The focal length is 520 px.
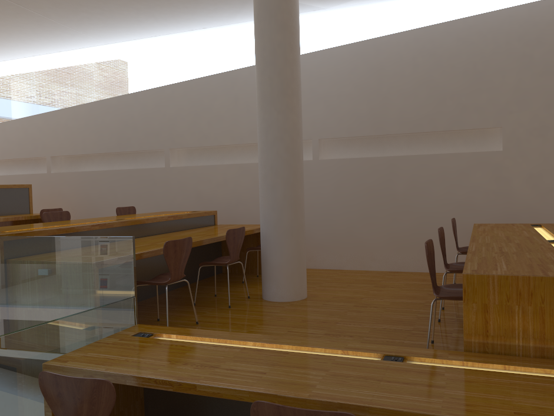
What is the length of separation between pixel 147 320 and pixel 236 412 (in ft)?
5.02

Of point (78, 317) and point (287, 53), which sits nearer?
point (78, 317)

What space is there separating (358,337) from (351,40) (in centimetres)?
413

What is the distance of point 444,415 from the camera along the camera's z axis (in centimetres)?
185

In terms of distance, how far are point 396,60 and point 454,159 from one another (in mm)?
1342

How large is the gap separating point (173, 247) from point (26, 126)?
582 cm

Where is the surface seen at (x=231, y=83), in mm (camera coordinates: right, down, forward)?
(-614, -1666, 6968)

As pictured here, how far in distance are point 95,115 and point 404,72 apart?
4554mm

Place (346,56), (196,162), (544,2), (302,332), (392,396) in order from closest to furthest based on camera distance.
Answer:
(392,396) < (302,332) < (544,2) < (346,56) < (196,162)

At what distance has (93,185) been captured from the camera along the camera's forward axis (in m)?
7.89

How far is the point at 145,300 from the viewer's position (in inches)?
198

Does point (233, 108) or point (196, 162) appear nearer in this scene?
point (233, 108)

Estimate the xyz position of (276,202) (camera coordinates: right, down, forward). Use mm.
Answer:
(-6, -46, 4766)

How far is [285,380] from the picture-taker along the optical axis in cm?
222

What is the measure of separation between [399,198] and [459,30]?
2.00 metres

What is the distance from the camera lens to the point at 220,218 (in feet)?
23.4

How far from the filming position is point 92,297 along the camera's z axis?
3.33m

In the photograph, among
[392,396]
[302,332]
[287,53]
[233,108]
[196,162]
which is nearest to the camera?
[392,396]

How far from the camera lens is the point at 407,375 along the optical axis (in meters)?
2.24

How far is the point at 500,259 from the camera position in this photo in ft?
9.65

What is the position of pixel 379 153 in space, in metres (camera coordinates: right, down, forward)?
(1.28, -0.68, 6.51)

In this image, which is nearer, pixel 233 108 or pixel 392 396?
pixel 392 396

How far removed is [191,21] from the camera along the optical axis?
22.4 feet
